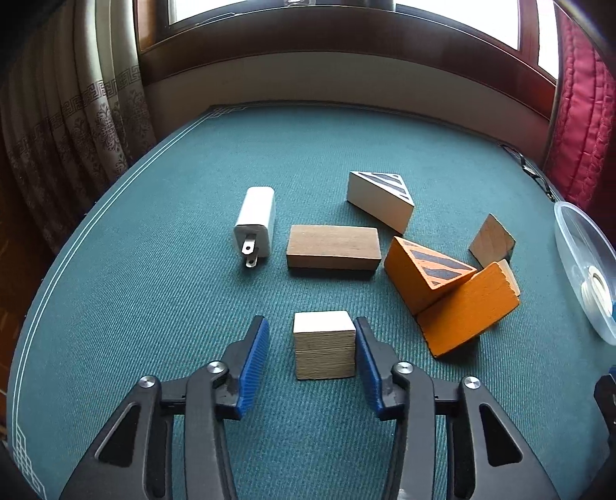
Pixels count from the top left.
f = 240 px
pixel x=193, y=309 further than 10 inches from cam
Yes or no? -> no
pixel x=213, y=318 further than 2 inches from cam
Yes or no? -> yes
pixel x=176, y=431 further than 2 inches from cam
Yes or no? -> yes
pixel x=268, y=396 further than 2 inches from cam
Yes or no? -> yes
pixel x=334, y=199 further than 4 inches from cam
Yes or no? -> yes
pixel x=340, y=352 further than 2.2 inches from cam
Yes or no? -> yes
